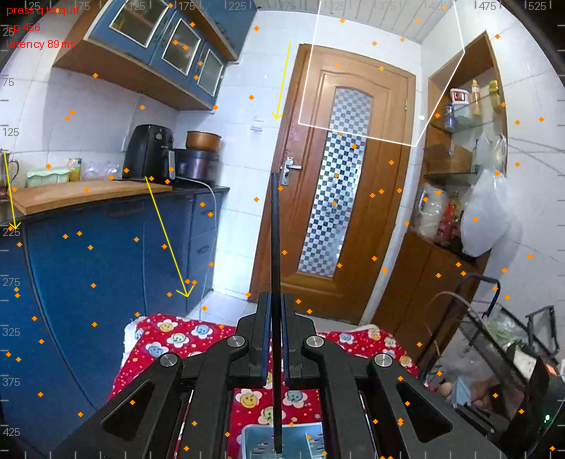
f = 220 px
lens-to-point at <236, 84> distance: 4.0 ft
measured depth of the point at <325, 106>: 3.9 ft
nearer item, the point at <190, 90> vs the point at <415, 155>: The point at <190, 90>
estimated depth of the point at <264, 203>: 4.6 ft
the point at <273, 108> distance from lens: 4.1 ft
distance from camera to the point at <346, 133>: 4.0 ft
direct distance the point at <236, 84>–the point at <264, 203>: 2.9 ft
